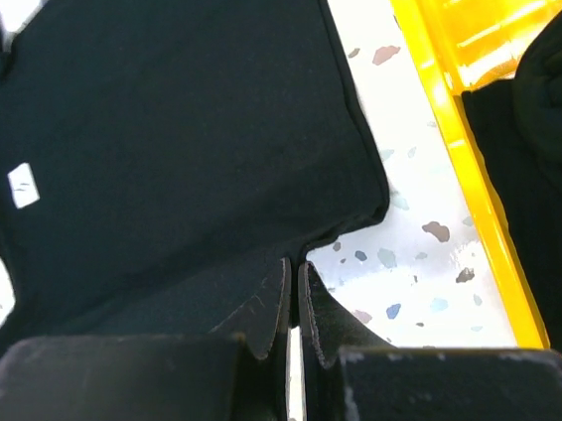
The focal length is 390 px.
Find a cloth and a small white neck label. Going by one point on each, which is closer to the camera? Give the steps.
Cloth: pixel (539, 123), depth ≈ 18.0 cm
Small white neck label: pixel (20, 178), depth ≈ 50.9 cm
Comparison: 18.0 < 50.9
Closer to the camera: cloth
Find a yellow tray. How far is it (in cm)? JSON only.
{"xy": [468, 25], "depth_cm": 23.8}
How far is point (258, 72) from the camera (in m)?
0.316
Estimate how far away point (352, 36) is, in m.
0.276
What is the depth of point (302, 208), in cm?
32.3
